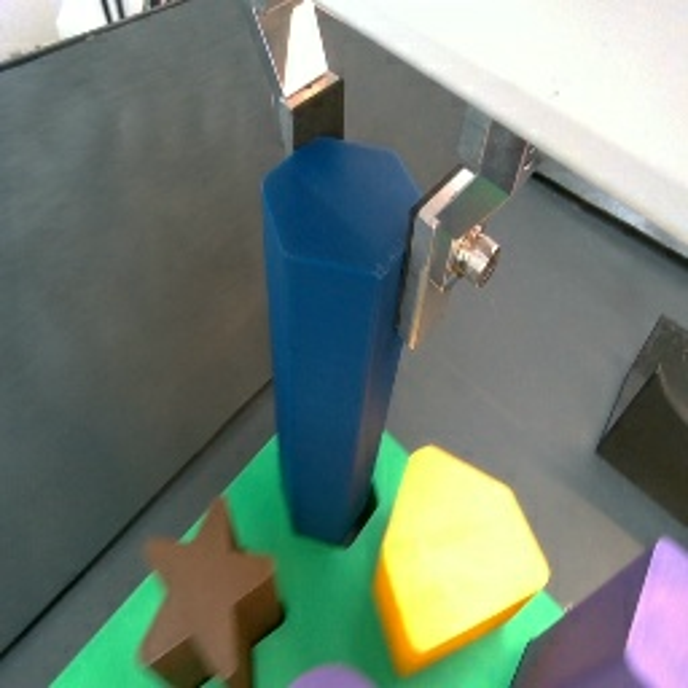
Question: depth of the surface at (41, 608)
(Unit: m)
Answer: About 0.244 m

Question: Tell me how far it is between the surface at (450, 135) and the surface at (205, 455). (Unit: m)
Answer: About 0.349 m

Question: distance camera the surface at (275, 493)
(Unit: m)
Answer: About 0.239 m

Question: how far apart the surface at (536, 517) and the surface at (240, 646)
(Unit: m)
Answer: About 0.216 m

